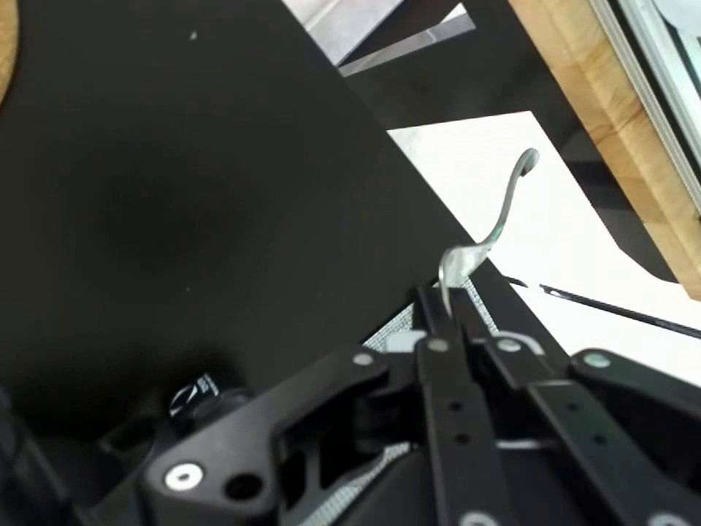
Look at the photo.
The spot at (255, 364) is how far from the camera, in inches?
That's 13.3in.
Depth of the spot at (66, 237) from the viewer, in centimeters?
28.3cm or so.
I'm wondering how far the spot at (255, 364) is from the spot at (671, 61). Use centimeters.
Roughly 37.6cm in a straight line.
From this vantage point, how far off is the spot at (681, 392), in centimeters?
10.9cm.
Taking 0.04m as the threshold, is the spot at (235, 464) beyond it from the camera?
Yes
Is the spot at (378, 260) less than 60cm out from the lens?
Yes
